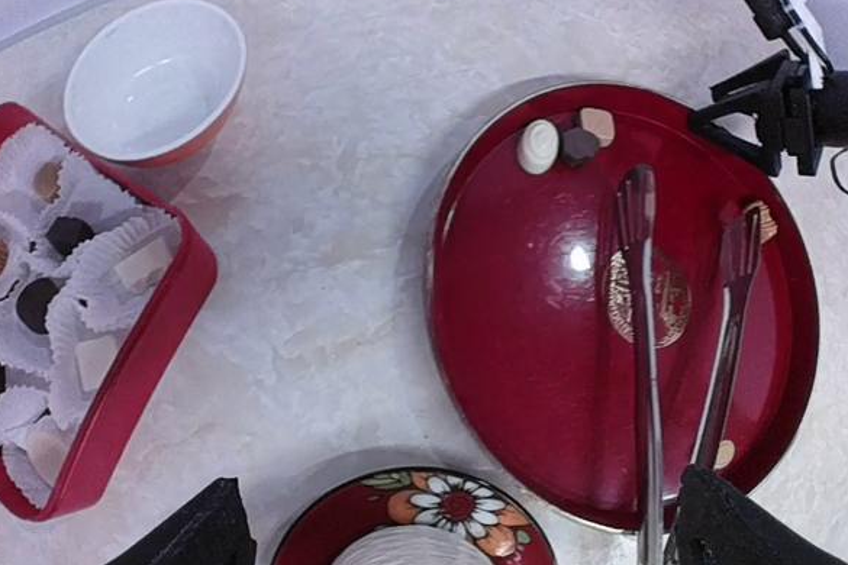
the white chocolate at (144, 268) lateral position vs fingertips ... 17 cm left
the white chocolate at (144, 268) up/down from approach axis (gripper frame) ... 3 cm down
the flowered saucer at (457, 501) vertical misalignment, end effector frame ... 14 cm down
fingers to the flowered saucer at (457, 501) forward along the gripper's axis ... 11 cm
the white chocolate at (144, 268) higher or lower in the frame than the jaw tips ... higher
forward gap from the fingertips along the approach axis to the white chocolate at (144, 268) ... 16 cm
